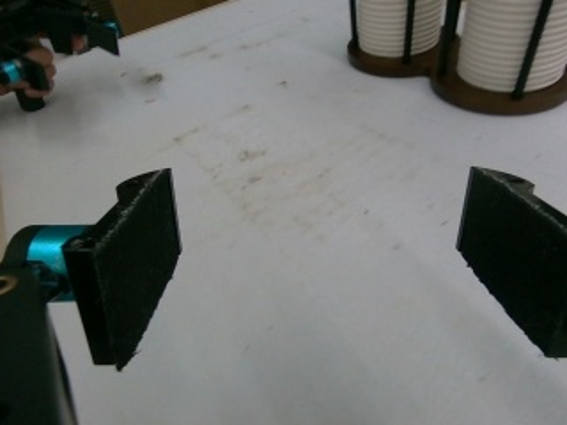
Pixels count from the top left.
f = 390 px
What depth does the camera see the cup holder at (502, 94) at (centimeters)? Reply in plain English.

The cup holder at (502, 94) sits about 28.0 cm away.

How far do you reckon the surface at (199, 301) is from the cup holder at (502, 94) (centimeters)? Reply in plain English.

Approximately 25.7 cm.

Give the depth of the surface at (0, 185) relative to the camera. In centimeters, please. Reply in plain English.

The depth is 32.4 cm.

Between the surface at (424, 388) and the surface at (93, 222), how far is it (centimeters)? Reply in plain English.

About 23.0 cm, straight-line.

What's the distance from my viewpoint to the surface at (553, 96) (centimeters)? Reply in plain English.

The depth is 27.2 cm.

Camera-to-surface at (93, 222) range (centimeters)? Reply in plain English.

Roughly 26.9 cm from the viewpoint.

If you measured straight from the surface at (0, 185) to the surface at (234, 282) with a ruler, what would you get (centimeters)? Reply in plain English.

About 24.6 cm, straight-line.

